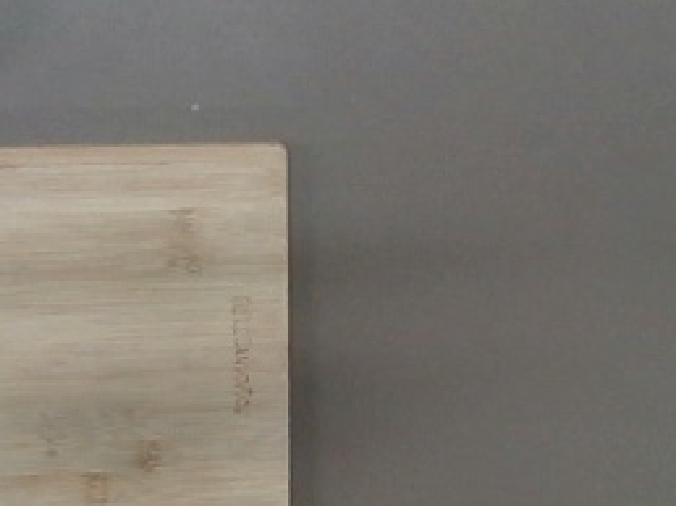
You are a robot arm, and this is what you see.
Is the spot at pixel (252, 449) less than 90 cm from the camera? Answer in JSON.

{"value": true}

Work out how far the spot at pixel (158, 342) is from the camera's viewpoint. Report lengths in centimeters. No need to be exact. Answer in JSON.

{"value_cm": 56}

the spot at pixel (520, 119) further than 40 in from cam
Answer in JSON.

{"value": false}

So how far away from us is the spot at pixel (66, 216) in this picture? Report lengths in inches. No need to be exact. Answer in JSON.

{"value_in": 21}

